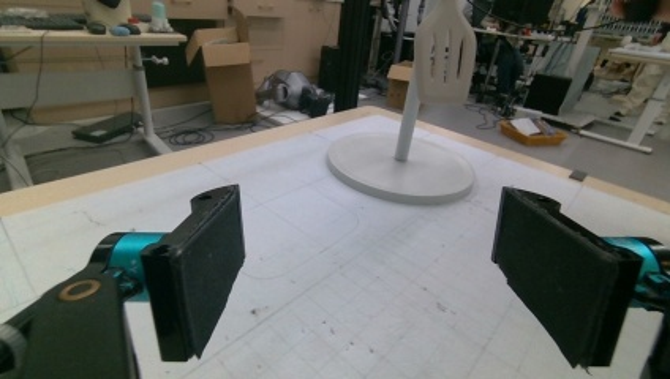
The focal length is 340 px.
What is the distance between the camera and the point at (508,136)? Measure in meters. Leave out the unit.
2.74
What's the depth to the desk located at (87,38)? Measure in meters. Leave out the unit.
1.23
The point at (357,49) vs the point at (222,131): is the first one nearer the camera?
yes
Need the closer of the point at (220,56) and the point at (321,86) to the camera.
point at (220,56)
